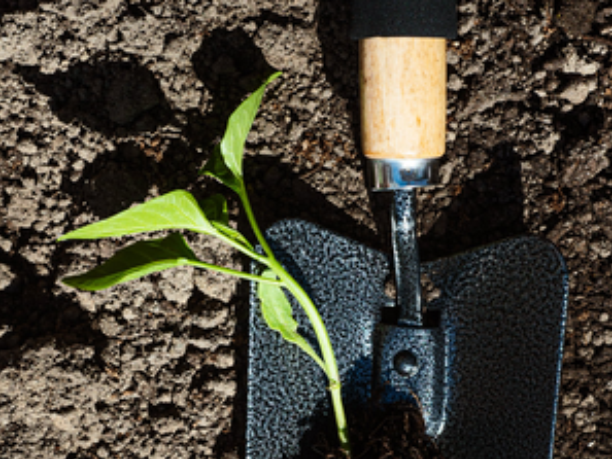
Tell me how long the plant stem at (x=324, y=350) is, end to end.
66 mm.

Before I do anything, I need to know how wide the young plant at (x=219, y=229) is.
Just about 73 mm.

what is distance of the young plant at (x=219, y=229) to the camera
The camera is 209 mm from the young plant at (x=219, y=229).

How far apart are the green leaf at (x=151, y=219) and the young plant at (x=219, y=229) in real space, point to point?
Around 18 mm.

